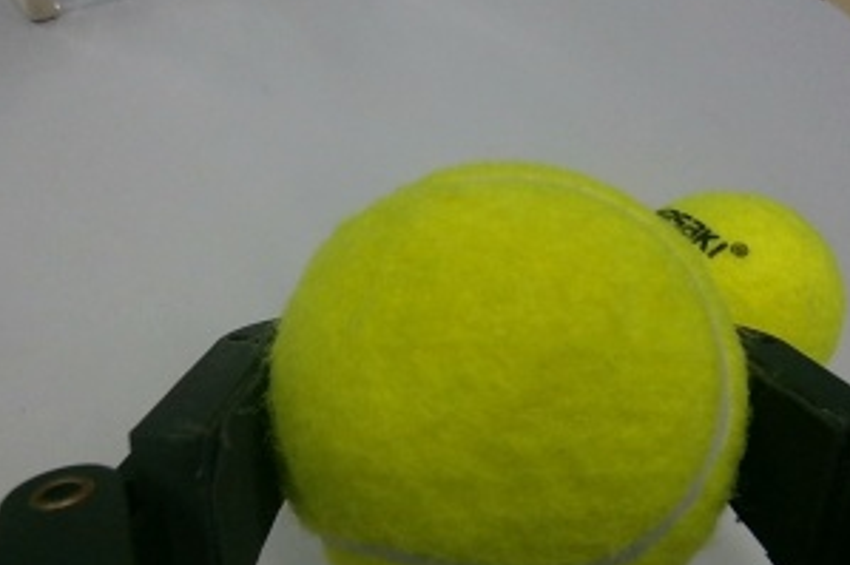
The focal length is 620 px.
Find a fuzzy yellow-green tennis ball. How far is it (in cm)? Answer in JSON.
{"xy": [507, 387], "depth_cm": 6.9}
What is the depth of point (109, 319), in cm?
18.8
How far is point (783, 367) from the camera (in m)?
0.083
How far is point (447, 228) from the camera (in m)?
0.075
